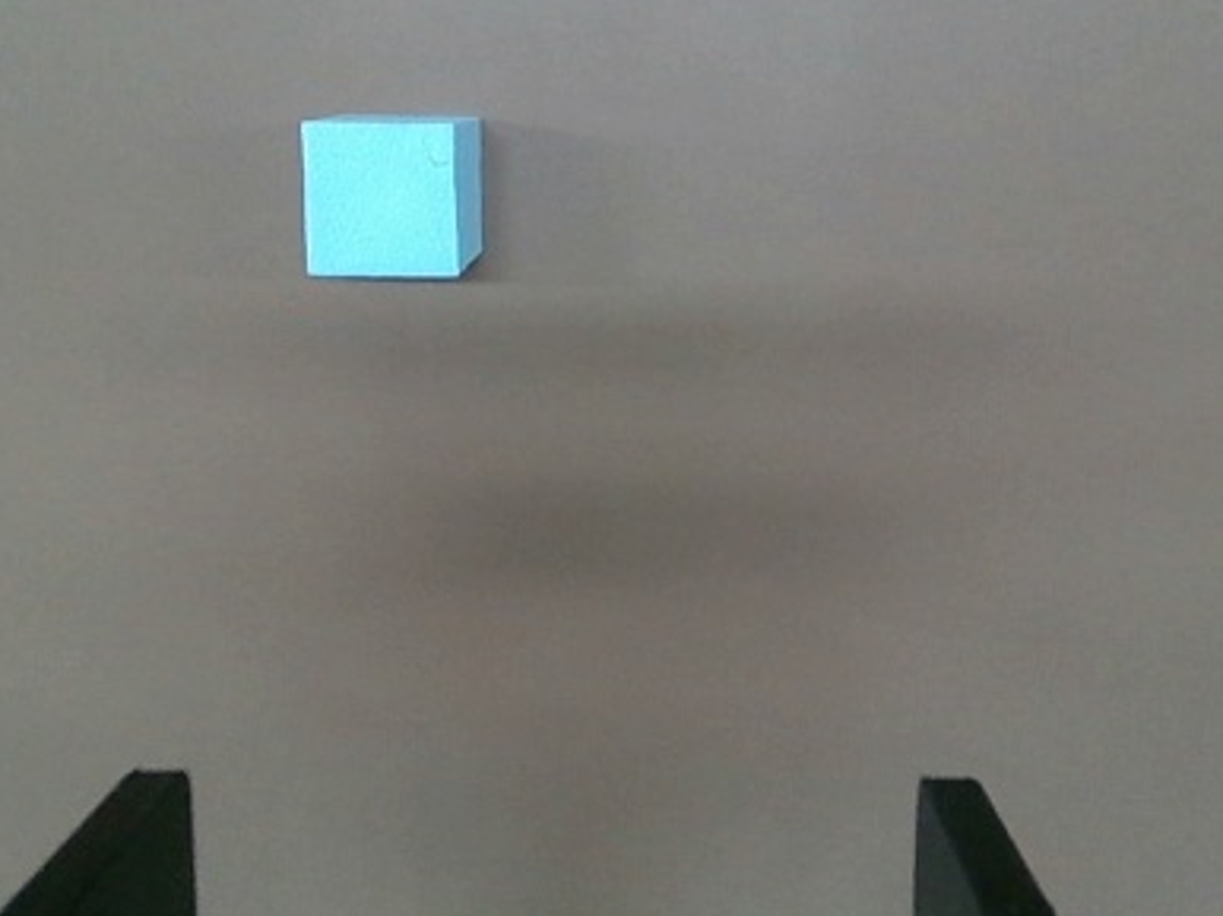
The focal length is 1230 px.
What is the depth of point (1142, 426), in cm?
54.8
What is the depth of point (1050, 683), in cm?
58.1
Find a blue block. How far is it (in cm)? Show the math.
Position in the image: (391, 182)
Edge pixels: (392, 118), (392, 277)
Size in the image = 277 - 118 = 159 px
True size: about 6.1 cm
Distance from the camera = focal length * true size / size in the image = 1230 * 6.1 / 159 = 47.2 cm
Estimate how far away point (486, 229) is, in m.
0.535
